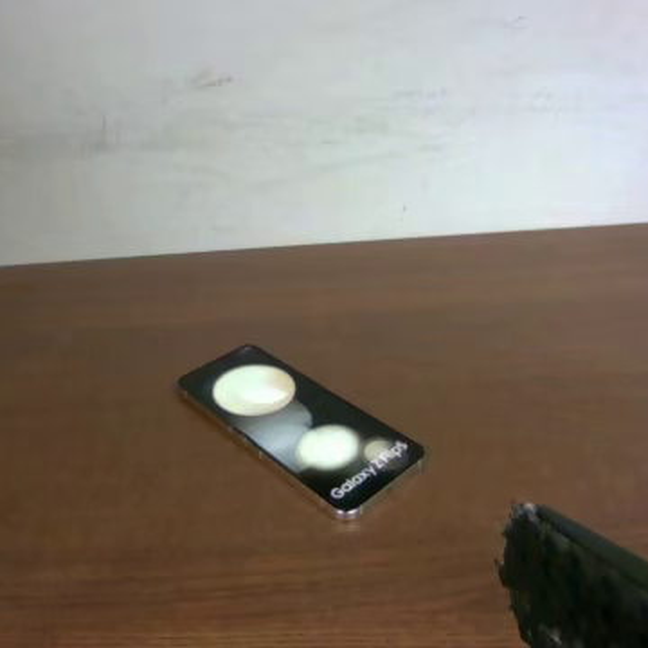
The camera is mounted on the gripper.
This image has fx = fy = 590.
Prompt: Check whether the phone lies right of the TCP.
Response: Yes

Prompt: The phone: still ahead of the fingertips after they advance 300 mm in the direction they face?
Response: No

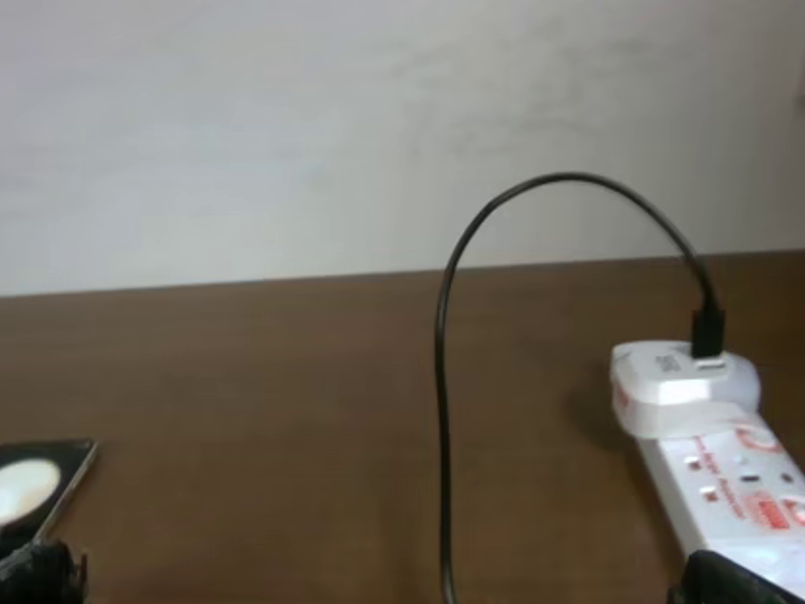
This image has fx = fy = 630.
Prompt: Check whether the phone lies right of the TCP.
Response: No

Prompt: The phone: still ahead of the fingertips after they advance 270 mm in the direction they face?
Response: No

